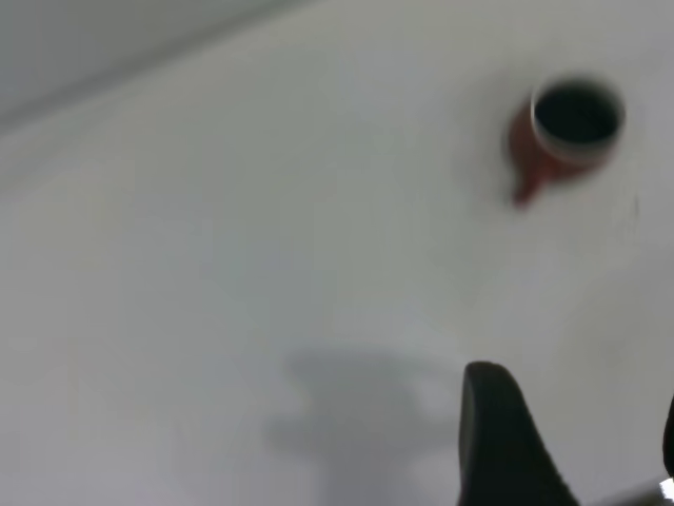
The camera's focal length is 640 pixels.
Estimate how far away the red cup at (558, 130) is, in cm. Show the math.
Real size ≈ 8.2 cm
Opposite edges: (537, 88), (580, 174)
Size in the image = √((580 − 537)² + (174 − 88)²) = 96 px
Distance = focal length × real size / size in the image = 640 × 8.2 / 96 = 54.7 cm
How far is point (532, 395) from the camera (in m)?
0.59
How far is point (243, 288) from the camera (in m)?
0.63
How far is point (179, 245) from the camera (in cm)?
63.8
